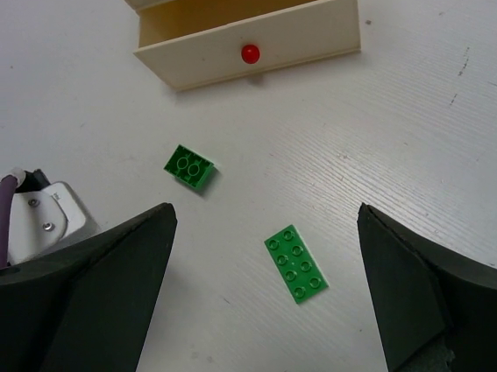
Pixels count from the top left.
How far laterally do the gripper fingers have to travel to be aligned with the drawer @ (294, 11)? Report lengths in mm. 17 right
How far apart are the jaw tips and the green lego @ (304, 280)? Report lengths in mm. 176
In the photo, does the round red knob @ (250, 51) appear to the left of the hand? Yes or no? Yes.
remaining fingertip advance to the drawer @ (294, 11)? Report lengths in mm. 225
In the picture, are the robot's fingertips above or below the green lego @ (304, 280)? Above.
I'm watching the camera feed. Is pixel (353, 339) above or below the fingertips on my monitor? Below.
